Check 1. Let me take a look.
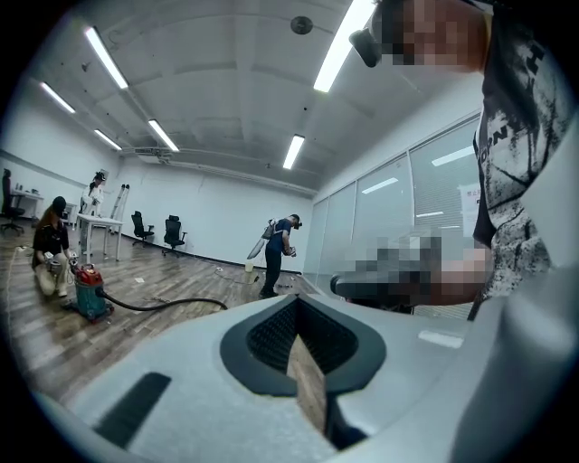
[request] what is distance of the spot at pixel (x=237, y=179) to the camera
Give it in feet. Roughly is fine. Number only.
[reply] 14
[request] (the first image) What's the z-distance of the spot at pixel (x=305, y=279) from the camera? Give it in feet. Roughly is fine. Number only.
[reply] 13
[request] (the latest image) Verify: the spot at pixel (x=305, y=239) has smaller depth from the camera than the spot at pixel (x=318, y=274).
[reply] No.
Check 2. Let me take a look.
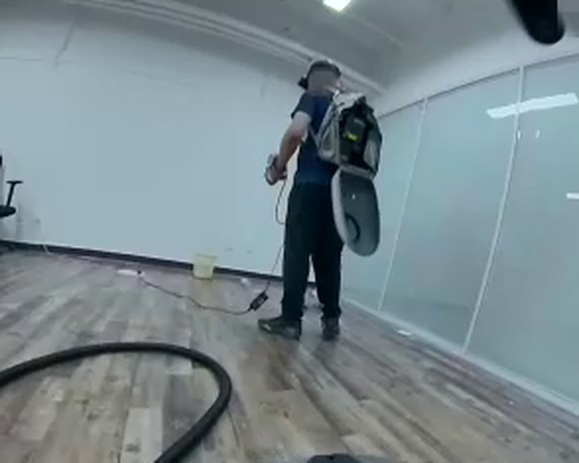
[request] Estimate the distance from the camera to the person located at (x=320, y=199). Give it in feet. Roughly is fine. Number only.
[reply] 6
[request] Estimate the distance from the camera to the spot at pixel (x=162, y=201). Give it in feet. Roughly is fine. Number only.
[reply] 11
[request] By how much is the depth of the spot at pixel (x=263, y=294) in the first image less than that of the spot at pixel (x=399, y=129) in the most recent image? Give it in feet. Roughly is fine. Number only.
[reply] 4
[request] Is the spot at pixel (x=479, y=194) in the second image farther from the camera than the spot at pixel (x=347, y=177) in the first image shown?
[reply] No.
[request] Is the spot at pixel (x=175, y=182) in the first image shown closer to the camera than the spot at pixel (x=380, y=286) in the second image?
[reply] No.
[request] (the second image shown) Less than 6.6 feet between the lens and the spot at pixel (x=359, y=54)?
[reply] No.
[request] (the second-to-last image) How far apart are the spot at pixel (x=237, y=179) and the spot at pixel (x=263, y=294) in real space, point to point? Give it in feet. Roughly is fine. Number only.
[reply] 12
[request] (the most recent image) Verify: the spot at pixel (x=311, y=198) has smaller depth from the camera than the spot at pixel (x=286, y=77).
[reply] Yes.
